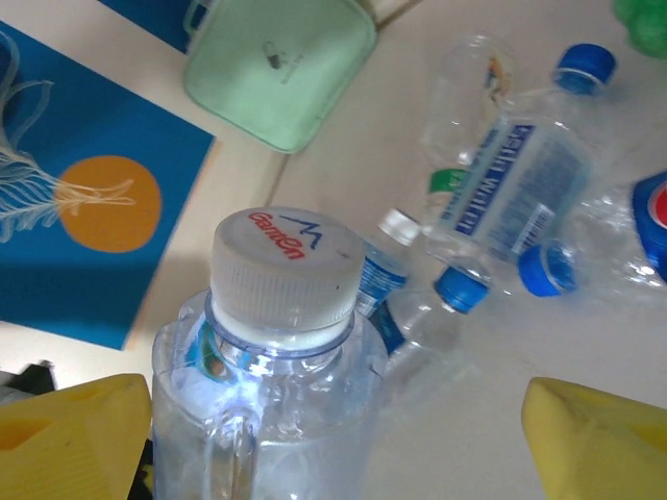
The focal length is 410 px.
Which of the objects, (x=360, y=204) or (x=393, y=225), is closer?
(x=393, y=225)

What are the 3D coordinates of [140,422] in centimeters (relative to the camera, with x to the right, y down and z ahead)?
(-4.3, 3.8, 9.1)

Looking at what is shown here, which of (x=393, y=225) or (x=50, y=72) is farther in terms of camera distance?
(x=50, y=72)

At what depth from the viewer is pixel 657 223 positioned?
0.165m

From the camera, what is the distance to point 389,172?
18.10 inches

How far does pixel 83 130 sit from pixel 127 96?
9.1 centimetres

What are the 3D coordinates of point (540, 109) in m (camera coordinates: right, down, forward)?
(0.125, -0.084, 0.244)

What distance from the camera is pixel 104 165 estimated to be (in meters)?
0.668

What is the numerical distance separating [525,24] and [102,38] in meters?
0.638

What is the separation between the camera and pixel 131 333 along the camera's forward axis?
2.290 ft

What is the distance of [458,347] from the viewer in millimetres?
291

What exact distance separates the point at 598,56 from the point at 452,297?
0.556 ft

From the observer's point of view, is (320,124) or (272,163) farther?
(272,163)

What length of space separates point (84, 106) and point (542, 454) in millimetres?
767

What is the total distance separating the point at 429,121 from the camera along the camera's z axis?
1.126 feet

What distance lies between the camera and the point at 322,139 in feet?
2.196

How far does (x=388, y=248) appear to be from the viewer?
0.398 meters

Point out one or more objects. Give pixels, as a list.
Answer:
- white ribbed cap (287, 271)
